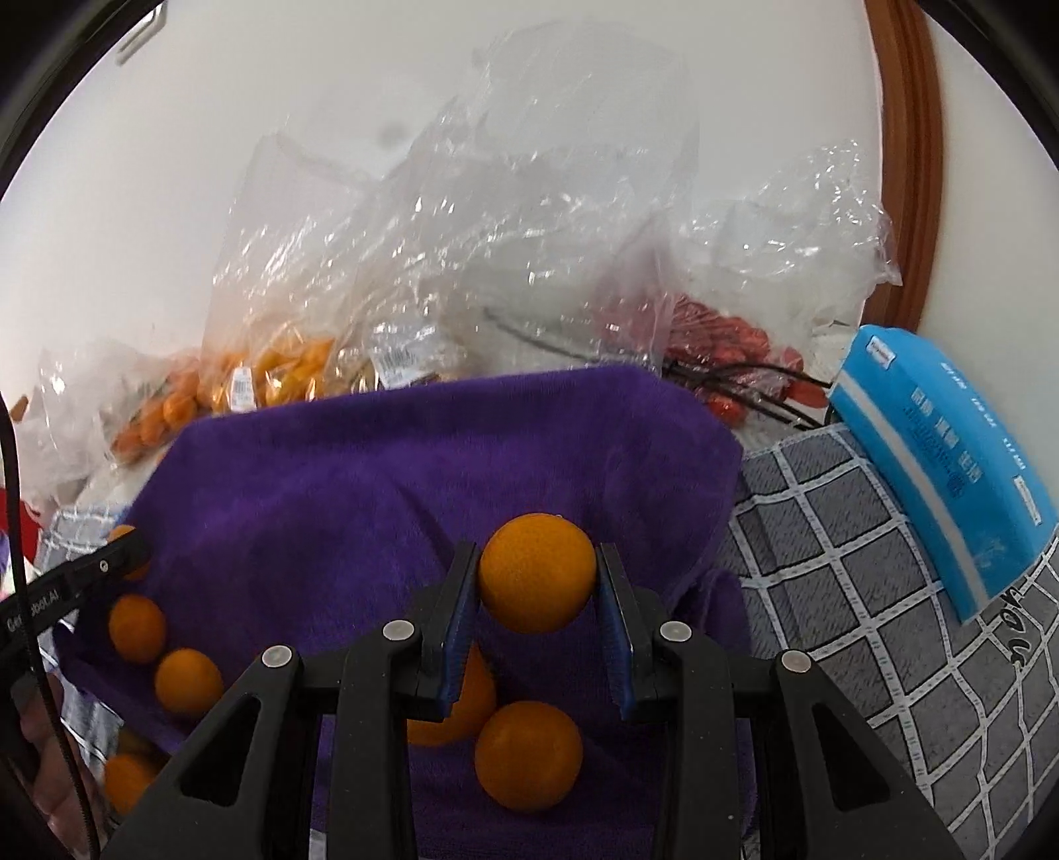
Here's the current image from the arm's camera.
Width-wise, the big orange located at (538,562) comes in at 3.0 centimeters.
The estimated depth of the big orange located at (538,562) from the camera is 9.7 centimeters.
